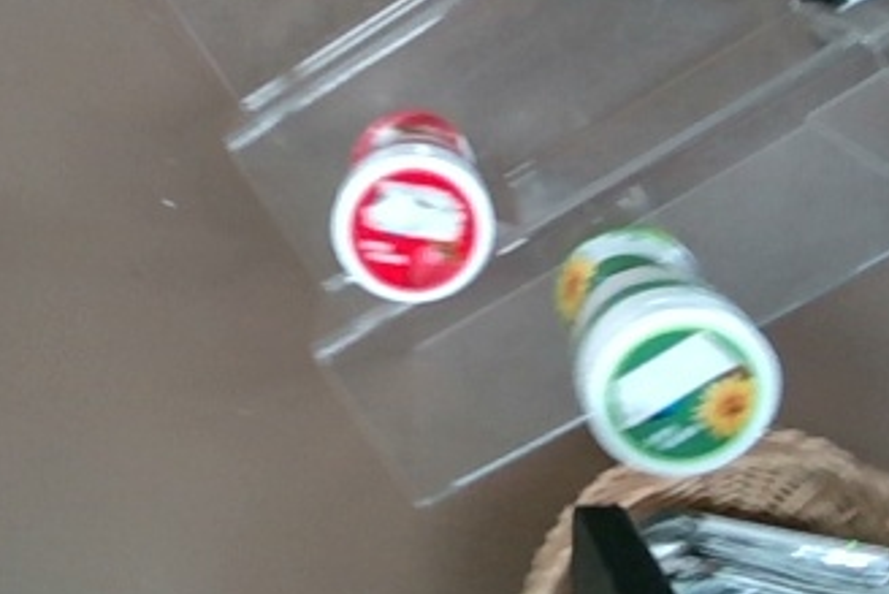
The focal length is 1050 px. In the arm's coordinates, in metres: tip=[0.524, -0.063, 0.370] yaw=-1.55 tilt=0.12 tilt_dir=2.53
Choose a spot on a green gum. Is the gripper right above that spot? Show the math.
Green gum: at (673, 372)
Going straight down, the gripper lands at: (356, 171)
Gap right in the image ≈ 0.096 m
Gap up in the image ≈ -0.045 m
Image right, in the arm's axes = (cos(yaw), sin(yaw)) = (cos(-1.55), sin(-1.55)) = (0.021, -1.000)
Image up, in the arm's axes = (-sin(yaw), cos(yaw)) = (1.000, 0.021)
Move = gap right * image right + gap up * image up = 0.096 * (0.021, -1.000) + (-0.045) * (1.000, 0.021) = (-0.043, -0.097) m
Target = tip + move = (0.524, -0.063) + (-0.043, -0.097) = (0.481, -0.160) m
Length of the move = sqrt((-0.043)^2 + (-0.097)^2) = 0.106 m
Lined up (within 0.02 m)? 0.106 >= 0.02, so no
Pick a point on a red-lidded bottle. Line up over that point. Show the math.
Red-lidded bottle: at (413, 226)
Going straight down, the gripper lands at: (356, 171)
Gap right in the image ≈ 0.020 m
Gap up in the image ≈ -0.018 m
Image right, in the arm's axes = (cos(yaw), sin(yaw)) = (cos(-1.55), sin(-1.55)) = (0.021, -1.000)
Image up, in the arm's axes = (-sin(yaw), cos(yaw)) = (1.000, 0.021)
Move = gap right * image right + gap up * image up = 0.020 * (0.021, -1.000) + (-0.018) * (1.000, 0.021) = (-0.018, -0.020) m
Target = tip + move = (0.524, -0.063) + (-0.018, -0.020) = (0.506, -0.083) m
Length of the move = sqrt((-0.018)^2 + (-0.020)^2) = 0.027 m
Lined up to begin with (within 0.02 m)? 0.027 >= 0.02, so no
